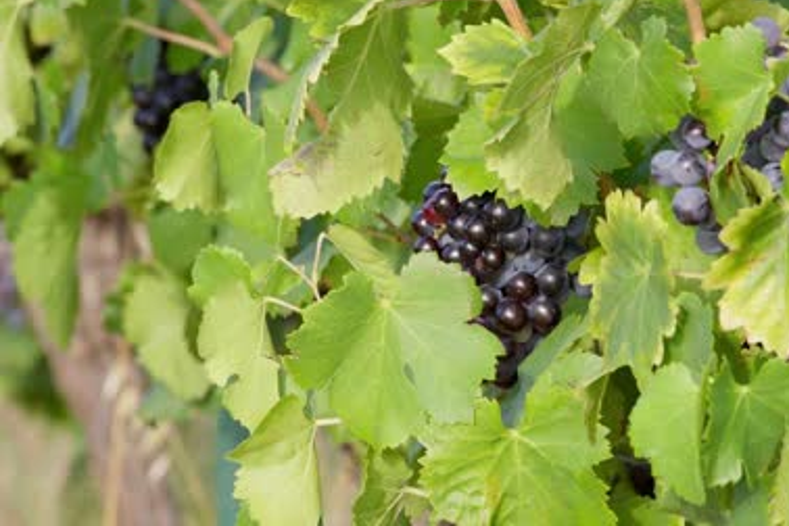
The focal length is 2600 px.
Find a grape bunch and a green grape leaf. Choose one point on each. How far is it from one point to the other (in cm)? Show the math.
Grape bunch: at (504, 266), depth: about 129.6 cm
Green grape leaf: at (785, 255), depth: about 116.7 cm
Gap across the image: about 12.6 cm
Depth gap = 129.6 - 116.7 = 12.9 cm
Distance = sqrt(gap across the image^2 + depth gap^2) = sqrt(12.6^2 + 12.9^2) = 18.0 cm
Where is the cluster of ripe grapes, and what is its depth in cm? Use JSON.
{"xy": [783, 122], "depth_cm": 119.3}
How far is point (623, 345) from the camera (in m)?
1.225
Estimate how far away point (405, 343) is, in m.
1.266
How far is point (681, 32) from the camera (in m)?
1.272
